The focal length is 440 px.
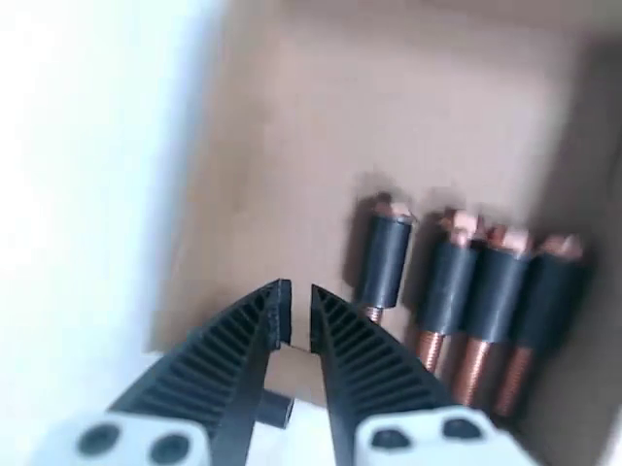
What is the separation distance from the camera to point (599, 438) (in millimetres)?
136

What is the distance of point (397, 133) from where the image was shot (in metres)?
0.188

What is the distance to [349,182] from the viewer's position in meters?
0.188

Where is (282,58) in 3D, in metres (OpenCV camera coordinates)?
(-0.016, -0.075, 0.188)

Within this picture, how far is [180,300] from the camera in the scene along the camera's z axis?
0.170 meters

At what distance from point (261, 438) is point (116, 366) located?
7.5 centimetres

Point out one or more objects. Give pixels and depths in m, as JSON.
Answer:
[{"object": "copper-coloured bolt", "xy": [473, 364], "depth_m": 0.174}, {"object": "cardboard box", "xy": [389, 116], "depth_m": 0.188}, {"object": "black sleeve", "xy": [384, 256], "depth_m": 0.171}]

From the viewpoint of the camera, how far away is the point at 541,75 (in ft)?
0.577

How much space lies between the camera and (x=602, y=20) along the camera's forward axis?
14.7cm

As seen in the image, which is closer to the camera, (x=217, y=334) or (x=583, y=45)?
(x=217, y=334)

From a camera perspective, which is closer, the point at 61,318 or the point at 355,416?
the point at 355,416

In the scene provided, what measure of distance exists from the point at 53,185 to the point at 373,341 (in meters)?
0.172

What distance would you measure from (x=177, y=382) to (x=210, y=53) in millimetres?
150

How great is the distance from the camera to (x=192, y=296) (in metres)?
0.180

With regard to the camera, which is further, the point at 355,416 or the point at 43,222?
the point at 43,222

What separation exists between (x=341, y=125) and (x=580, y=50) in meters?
0.095

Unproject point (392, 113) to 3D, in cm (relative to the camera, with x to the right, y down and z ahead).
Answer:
(3.1, -5.2, 18.8)

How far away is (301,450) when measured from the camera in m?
0.198
